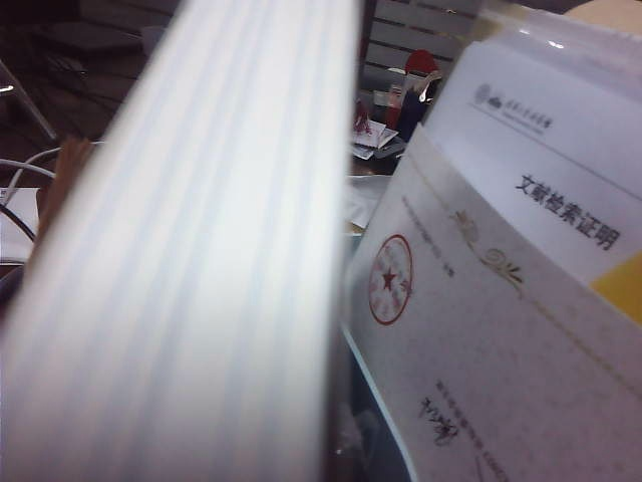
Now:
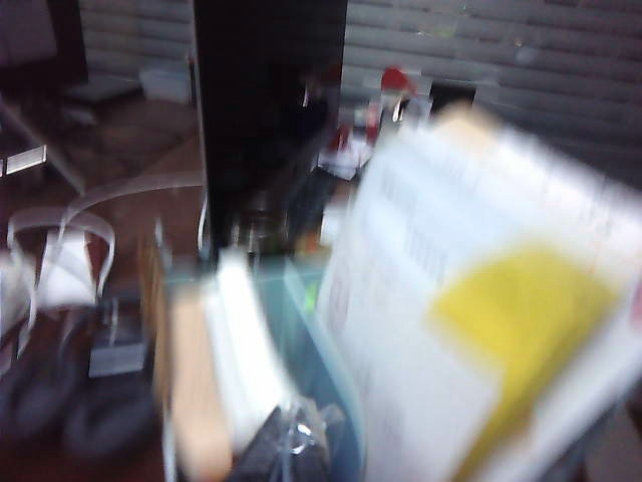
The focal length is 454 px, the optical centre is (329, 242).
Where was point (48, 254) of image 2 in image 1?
out of view
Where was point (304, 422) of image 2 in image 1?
on the gripper
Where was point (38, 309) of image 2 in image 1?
out of view
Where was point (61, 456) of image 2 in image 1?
out of view
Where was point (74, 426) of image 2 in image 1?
out of view
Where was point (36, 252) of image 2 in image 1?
out of view
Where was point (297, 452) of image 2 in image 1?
on the gripper
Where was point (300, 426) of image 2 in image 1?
on the gripper
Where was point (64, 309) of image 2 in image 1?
out of view
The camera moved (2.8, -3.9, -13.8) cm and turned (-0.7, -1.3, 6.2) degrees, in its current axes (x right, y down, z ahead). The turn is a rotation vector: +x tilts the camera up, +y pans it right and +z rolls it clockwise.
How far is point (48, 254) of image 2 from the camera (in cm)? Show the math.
Same point in image 1: out of view, so can't triangulate
Depth by eye ≈ 75.4 cm
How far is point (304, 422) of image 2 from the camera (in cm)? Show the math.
Same point in image 1: it moves with the camera, so can't triangulate
Depth by eye ≈ 8.9 cm
